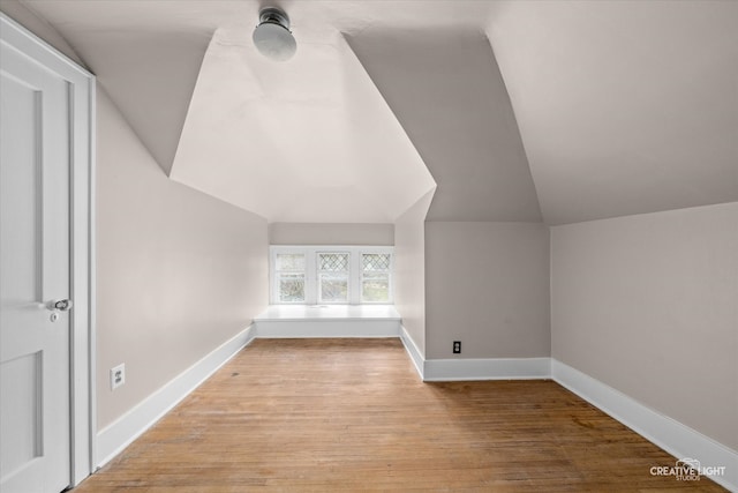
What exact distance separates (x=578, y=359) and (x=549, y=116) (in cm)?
188

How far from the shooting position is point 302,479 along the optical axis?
1.47 metres

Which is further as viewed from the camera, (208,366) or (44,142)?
(208,366)

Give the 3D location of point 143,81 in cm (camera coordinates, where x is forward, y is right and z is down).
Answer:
(164, -123, -90)

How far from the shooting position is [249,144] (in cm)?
242

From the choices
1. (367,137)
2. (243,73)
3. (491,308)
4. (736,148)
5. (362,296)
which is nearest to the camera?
(736,148)

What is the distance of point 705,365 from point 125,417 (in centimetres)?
312

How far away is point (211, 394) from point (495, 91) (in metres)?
2.87

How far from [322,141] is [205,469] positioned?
2.27m

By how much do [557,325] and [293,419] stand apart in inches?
89.1

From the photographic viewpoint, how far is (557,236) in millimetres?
2592

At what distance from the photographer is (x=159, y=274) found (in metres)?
2.05

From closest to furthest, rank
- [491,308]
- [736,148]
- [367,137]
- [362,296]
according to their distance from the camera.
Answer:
[736,148], [367,137], [491,308], [362,296]

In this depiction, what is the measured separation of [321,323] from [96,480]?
2539 mm

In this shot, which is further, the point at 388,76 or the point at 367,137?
the point at 367,137

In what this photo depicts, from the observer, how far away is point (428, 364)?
259 centimetres

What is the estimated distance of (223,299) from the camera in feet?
9.92

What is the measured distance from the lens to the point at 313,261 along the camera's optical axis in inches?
188

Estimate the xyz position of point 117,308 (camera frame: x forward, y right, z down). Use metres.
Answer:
(1.68, -1.41, 0.35)

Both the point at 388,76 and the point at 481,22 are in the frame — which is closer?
the point at 481,22

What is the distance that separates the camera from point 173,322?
2.20 metres

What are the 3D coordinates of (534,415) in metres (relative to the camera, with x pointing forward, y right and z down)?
(2.04, 1.12, 1.14)

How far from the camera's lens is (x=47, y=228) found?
4.32 feet
